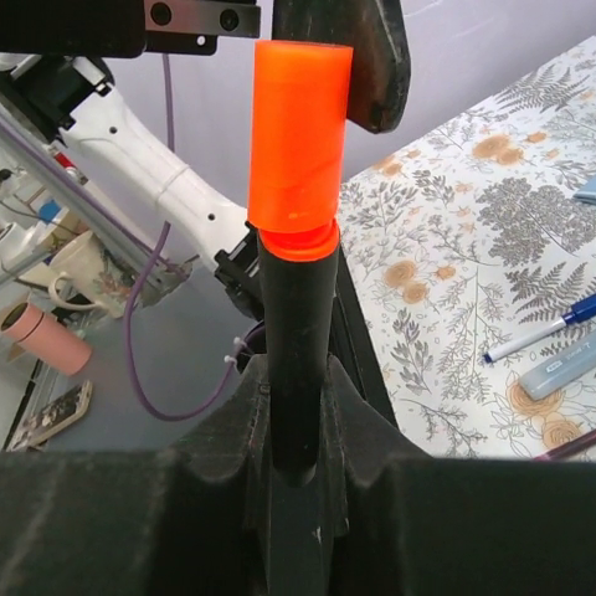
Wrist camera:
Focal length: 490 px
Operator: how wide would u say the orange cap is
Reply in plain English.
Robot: 0.016 m or so.
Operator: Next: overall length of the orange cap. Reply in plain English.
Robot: 0.035 m.
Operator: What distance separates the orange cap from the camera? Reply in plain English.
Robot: I'd estimate 0.076 m.
